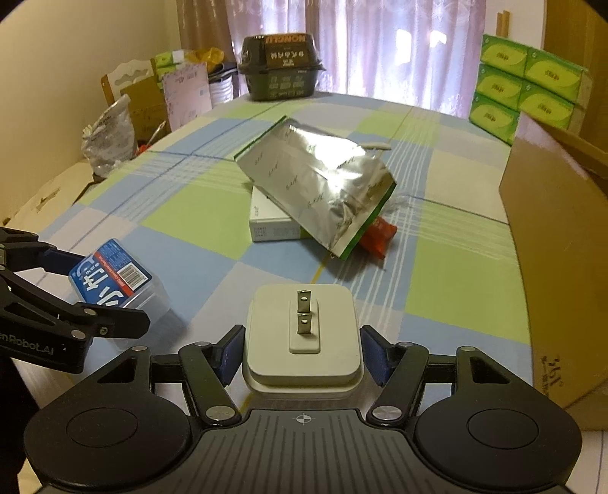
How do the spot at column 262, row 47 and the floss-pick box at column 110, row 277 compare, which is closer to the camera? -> the floss-pick box at column 110, row 277
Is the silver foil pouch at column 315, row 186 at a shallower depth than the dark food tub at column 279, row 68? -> yes
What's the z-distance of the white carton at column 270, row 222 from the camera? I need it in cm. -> 25.2 cm
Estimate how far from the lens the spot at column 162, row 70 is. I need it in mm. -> 1127 mm
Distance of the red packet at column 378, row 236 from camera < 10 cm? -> no
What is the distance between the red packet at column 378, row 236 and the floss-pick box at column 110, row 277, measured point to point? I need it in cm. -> 21.5 cm
